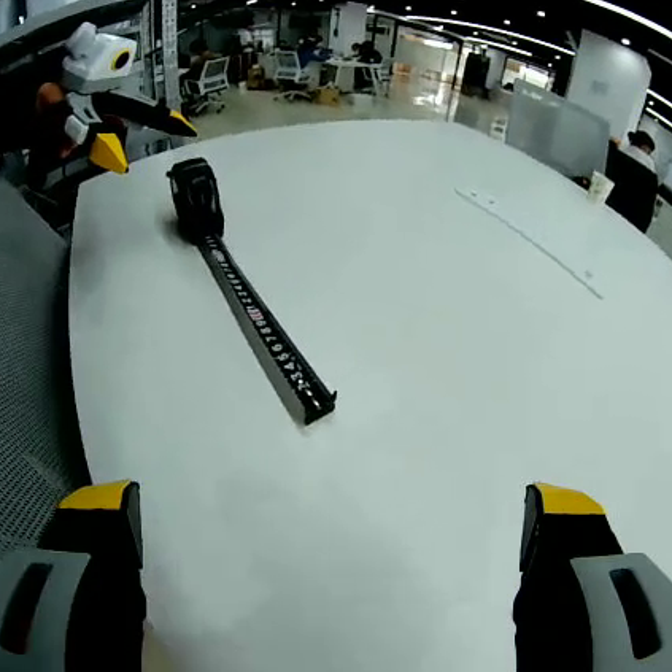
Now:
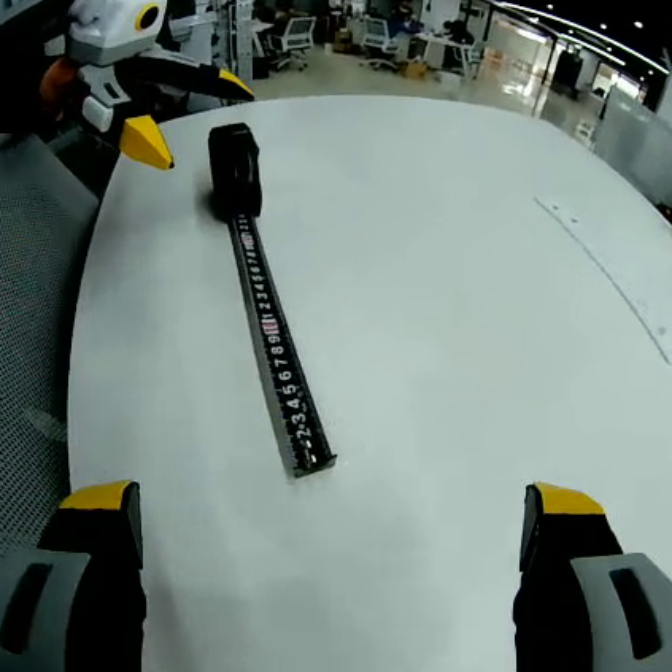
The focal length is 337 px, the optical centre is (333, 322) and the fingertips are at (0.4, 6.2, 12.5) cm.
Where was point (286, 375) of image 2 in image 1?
[281, 353]
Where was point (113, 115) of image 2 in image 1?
[88, 130]
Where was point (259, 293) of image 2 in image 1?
[240, 292]
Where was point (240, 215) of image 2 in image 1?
[207, 237]
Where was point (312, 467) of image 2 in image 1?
[319, 417]
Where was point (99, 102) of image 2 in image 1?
[78, 120]
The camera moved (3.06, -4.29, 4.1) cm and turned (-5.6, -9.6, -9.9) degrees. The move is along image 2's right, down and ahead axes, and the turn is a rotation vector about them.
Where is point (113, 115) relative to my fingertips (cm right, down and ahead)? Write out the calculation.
Match in image 1: (88, 130)
Lens distortion: too large to triangulate
Depth ≈ 15.6 cm
Right of the camera ≈ -14.6 cm
Down from the camera ≈ -13.8 cm
Offset = (right, down, depth) − fingertips = (-14.6, -13.8, 15.6) − (0.4, 6.2, 12.5) = (-15.0, -20.0, 3.1) cm
If I closed now, would that point be between the fingertips? no
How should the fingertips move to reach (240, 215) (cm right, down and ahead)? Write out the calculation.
Match in image 1: (207, 237)
Lens distortion: too large to triangulate
Depth ≈ 30.8 cm
Right of the camera ≈ -9.0 cm
Down from the camera ≈ -10.4 cm
Offset = (right, down, depth) − fingertips = (-9.0, -10.4, 30.8) − (0.4, 6.2, 12.5) = (-9.4, -16.6, 18.3) cm
If I closed now, would that point be between the fingertips? no
